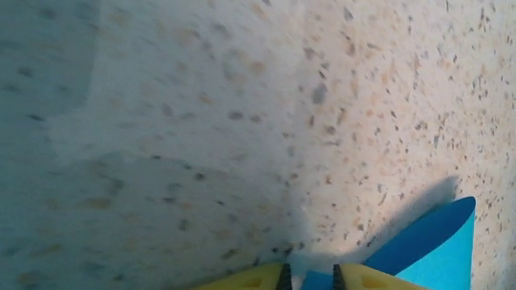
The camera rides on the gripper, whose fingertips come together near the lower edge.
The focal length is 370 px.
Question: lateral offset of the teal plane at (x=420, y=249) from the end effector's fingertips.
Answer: Right 3.5cm

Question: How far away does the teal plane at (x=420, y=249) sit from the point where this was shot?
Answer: 11.8cm

